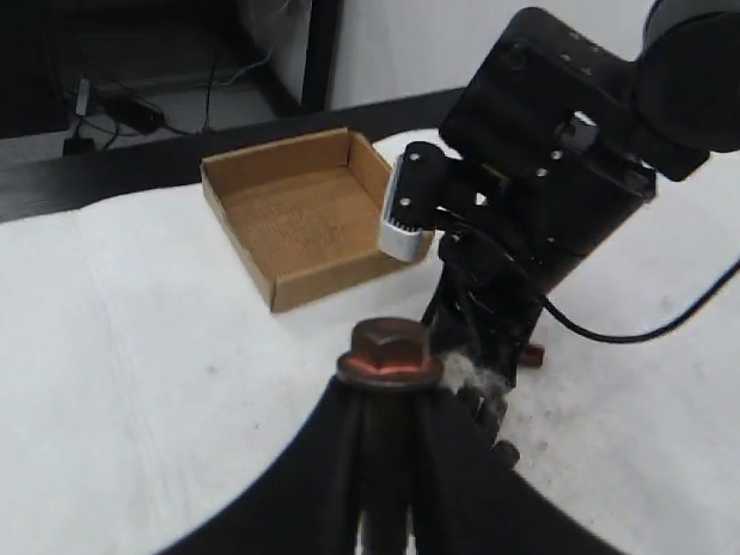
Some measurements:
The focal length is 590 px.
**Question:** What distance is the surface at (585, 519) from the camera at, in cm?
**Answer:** ~40.2 cm

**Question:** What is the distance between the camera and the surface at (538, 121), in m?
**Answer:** ~0.279 m

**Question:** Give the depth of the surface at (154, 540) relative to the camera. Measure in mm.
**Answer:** ~351 mm

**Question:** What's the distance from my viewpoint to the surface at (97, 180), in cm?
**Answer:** ~53.9 cm

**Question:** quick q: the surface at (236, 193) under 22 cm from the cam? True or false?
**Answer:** false

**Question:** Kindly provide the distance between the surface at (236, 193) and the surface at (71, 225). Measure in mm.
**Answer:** ~140 mm

